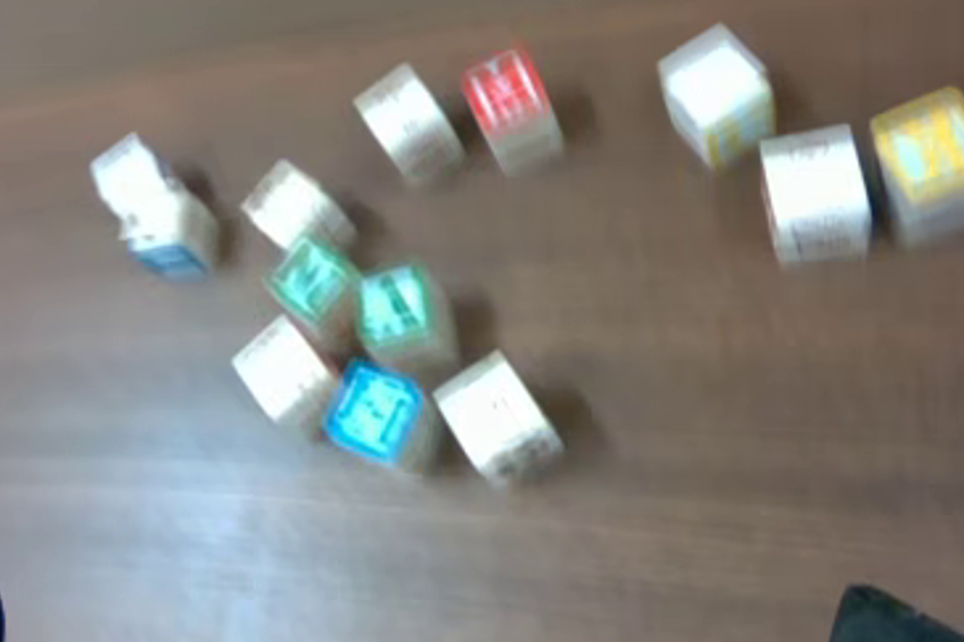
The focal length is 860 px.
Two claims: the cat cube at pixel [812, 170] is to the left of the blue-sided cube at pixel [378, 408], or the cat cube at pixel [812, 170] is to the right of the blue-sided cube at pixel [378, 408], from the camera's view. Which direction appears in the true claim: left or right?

right

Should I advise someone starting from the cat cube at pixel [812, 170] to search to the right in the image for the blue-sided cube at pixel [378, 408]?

no

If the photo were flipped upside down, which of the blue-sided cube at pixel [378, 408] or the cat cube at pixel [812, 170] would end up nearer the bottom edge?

the cat cube

